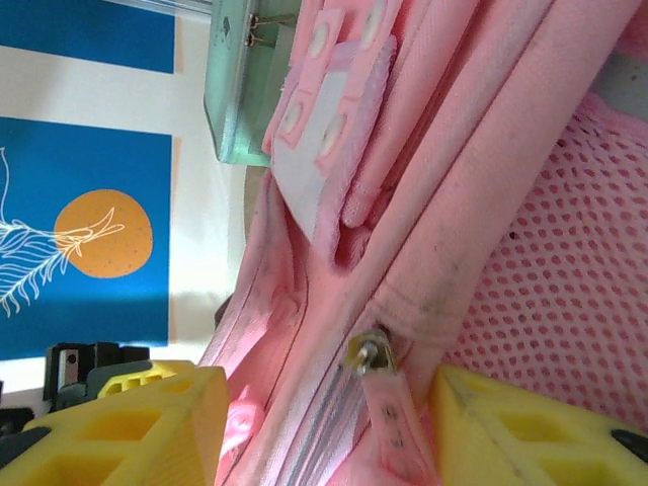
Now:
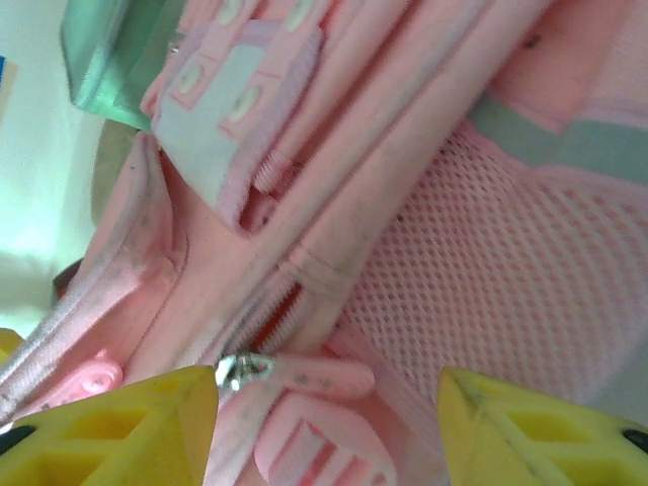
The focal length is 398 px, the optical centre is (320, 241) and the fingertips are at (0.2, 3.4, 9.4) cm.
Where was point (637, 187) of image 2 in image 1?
out of view
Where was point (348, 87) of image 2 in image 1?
[431, 92]
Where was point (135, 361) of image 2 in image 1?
[271, 402]
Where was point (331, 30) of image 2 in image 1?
[404, 35]
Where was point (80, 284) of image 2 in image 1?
[218, 335]
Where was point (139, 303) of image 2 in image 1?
[270, 346]
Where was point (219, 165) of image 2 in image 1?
[312, 204]
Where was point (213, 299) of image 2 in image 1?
[313, 344]
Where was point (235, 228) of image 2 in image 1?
[332, 267]
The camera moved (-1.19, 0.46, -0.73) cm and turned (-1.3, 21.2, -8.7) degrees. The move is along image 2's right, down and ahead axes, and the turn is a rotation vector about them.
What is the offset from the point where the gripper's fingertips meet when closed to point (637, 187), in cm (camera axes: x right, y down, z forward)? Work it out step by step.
Same point in image 1: out of view, so can't triangulate
Depth ≈ 7.7 cm
Right of the camera = (x - centre x) × depth / focal length = (637 - 320) × 7.7 / 398 = 6.1 cm
Down from the camera = (y - centre y) × depth / focal length = (187 - 241) × 7.7 / 398 = -1.0 cm
From the fingertips = (right, down, depth) - fingertips = (6.1, -1.0, 7.7) - (0.2, 3.4, 9.4) = (5.9, -4.4, -1.7) cm
Is that point where the fingertips would close? no
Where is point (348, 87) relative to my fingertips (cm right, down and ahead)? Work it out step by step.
Same point in image 1: (431, 92)
Lens distortion: small
With the camera's turn undone = (431, 92) rotated by (1.3, -21.2, 8.7) degrees = (303, 95)
Shift in x = 303 - 348 = -45 px
Pixels from centre = 303 - 320 = -17 px
Depth = (focal length × move right - pixels from centre × move ahead) / shift = (398 × (-1.19) - (-17) × (-0.73)) / (-45) = (-473.62 - 12.41) / (-45) = -486.03 / (-45) = 10.8 cm
Right of the camera = (x - centre x) × depth / focal length = (348 - 320) × 10.8 / 398 = 0.8 cm
Down from the camera = (y - centre y) × depth / focal length = (87 - 241) × 10.8 / 398 = -4.2 cm
From the fingertips = (right, down, depth) - fingertips = (0.8, -4.2, 10.8) - (0.2, 3.4, 9.4) = (0.6, -7.6, 1.4) cm
Is that point where the fingertips would close? no
